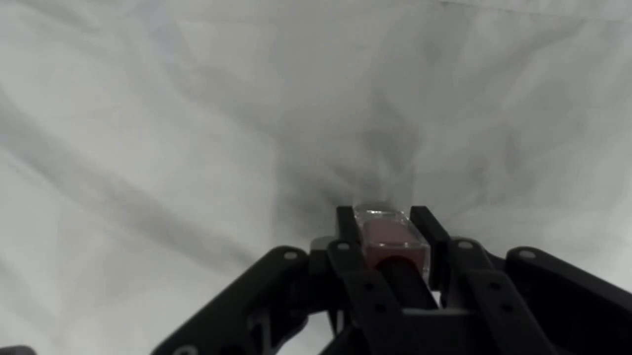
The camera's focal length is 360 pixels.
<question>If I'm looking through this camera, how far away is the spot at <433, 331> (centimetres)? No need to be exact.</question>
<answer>9 centimetres</answer>
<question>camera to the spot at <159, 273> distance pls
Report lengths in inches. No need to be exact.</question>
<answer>7 inches</answer>
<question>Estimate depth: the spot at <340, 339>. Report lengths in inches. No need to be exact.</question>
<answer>3 inches</answer>
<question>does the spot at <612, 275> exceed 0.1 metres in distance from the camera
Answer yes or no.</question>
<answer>yes</answer>
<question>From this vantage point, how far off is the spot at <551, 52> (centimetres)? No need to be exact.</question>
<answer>16 centimetres</answer>
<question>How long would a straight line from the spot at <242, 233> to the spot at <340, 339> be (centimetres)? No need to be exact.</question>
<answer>11 centimetres</answer>
